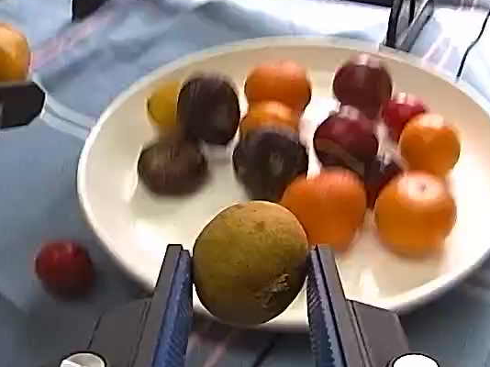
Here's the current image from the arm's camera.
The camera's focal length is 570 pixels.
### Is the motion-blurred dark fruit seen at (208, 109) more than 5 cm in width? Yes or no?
no

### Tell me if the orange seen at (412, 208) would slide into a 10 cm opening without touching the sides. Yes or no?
yes

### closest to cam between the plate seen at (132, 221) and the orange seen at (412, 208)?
the orange

